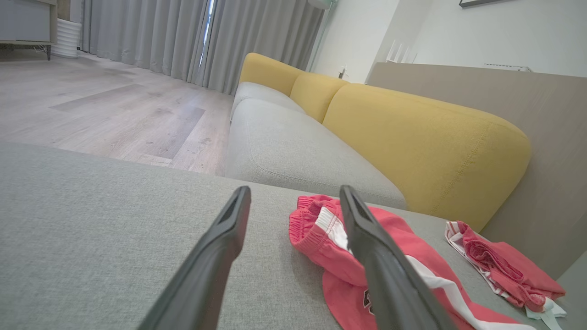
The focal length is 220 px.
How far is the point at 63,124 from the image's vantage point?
1052mm

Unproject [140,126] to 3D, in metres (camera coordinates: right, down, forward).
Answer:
(-0.917, -0.292, 1.325)

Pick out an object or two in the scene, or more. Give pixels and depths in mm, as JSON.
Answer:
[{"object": "yellow backrest", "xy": [413, 137], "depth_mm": 840}, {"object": "garment", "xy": [339, 256], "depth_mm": 196}]

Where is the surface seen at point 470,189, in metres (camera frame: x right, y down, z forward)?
(0.555, 0.045, 0.688)

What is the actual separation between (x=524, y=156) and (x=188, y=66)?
3.555 meters

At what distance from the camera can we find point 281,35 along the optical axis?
10.354 feet

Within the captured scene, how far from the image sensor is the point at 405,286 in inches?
2.37

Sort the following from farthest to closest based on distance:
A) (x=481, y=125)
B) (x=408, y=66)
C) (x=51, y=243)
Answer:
(x=408, y=66) > (x=481, y=125) > (x=51, y=243)

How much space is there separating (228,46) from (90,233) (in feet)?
11.476

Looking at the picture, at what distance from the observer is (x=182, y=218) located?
247mm

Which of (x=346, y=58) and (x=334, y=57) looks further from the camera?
(x=334, y=57)

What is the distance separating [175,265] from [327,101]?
1635mm

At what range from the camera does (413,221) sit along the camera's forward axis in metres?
0.468

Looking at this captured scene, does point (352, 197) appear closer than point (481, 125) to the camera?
Yes

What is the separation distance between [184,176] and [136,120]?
137.2cm

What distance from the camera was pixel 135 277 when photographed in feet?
0.564

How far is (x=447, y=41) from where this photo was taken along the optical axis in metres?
1.456

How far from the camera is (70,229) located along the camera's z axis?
7.50 inches
